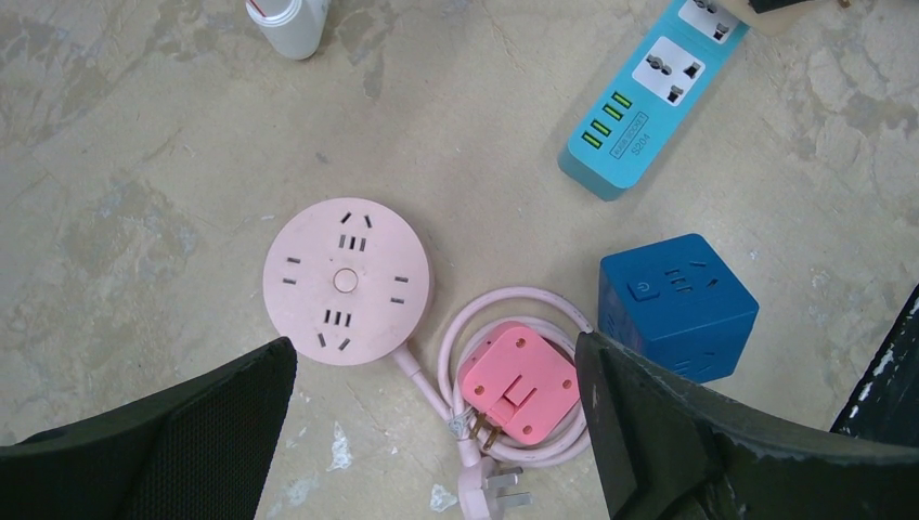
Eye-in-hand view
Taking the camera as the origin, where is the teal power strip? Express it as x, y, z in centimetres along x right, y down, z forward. (9.4, -7.9, 27.8)
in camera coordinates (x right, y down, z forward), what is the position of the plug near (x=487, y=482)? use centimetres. (1.1, 12.4, 26.3)
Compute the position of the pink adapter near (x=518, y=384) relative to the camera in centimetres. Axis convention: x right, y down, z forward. (3.0, 7.0, 27.0)
